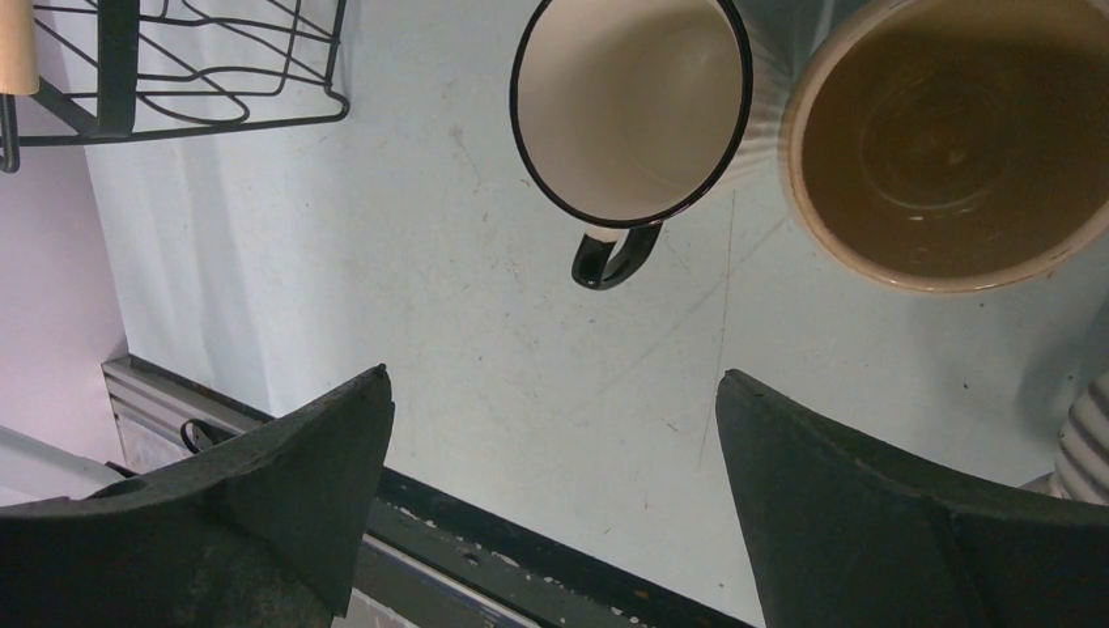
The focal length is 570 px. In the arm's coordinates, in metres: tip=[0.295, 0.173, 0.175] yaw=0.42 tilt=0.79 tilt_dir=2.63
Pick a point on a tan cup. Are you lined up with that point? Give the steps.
Tan cup: at (944, 127)
Spot straight below the gripper: (724, 268)
Error right in the picture ~ 0.083 m
Error up in the picture ~ 0.067 m
Picture right, in the arm's axes = (cos(yaw), sin(yaw)) = (cos(0.42), sin(0.42)) = (0.913, 0.408)
Picture up, in the arm's axes = (-sin(yaw), cos(yaw)) = (-0.408, 0.913)
Move = error right * picture right + error up * picture up = 0.083 * (0.913, 0.408) + 0.067 * (-0.408, 0.913) = (0.048, 0.095) m
Target = tip + move = (0.295, 0.173) + (0.048, 0.095) = (0.343, 0.268) m
Distance to move = sqrt(0.048**2 + 0.095**2) = 0.106 m
Lined up (within 0.02 m)? 0.106 >= 0.02, so no
